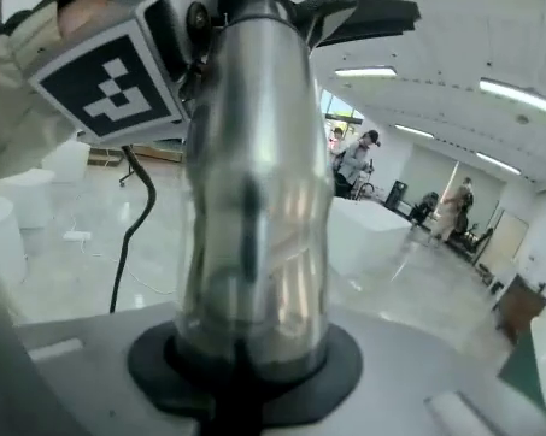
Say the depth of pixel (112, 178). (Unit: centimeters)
roughly 191.6 cm
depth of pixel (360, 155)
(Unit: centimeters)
roughly 237.4 cm
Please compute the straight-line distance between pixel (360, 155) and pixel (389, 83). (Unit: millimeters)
roughly 2177 mm
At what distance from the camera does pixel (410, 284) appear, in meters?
roughly 1.960 m
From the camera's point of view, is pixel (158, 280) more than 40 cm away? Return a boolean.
true
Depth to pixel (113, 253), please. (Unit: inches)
roughly 40.7 in
